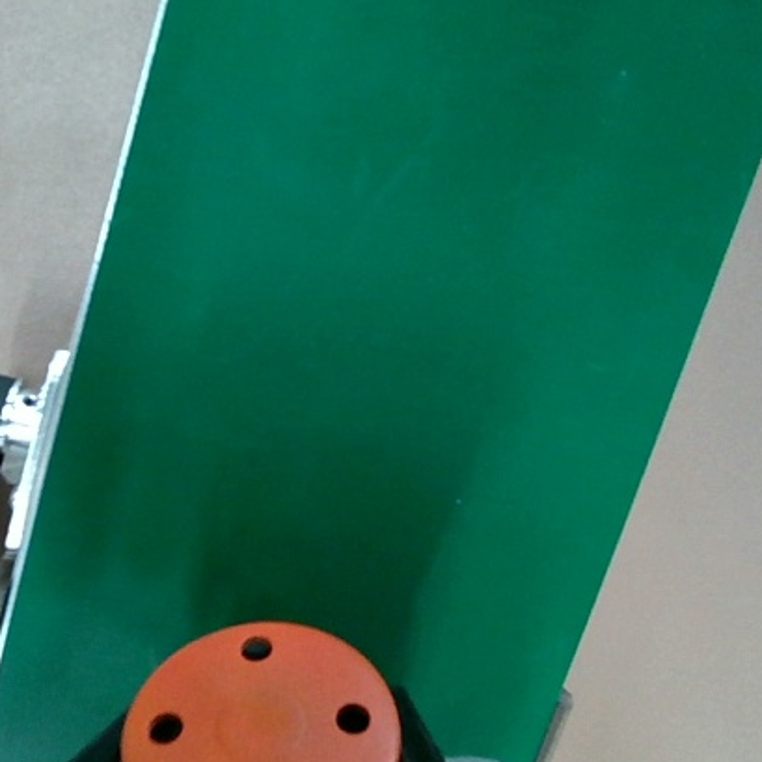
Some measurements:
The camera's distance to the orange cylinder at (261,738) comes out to 0.121 metres.
